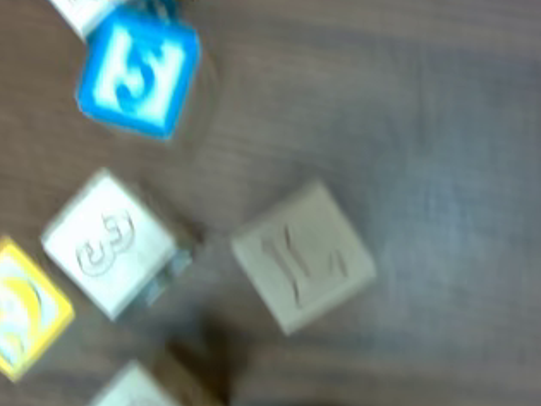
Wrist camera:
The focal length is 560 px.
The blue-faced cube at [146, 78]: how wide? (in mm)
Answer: 35 mm
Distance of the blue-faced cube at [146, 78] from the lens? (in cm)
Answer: 15.7 cm
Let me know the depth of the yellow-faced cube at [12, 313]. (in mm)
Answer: 162 mm
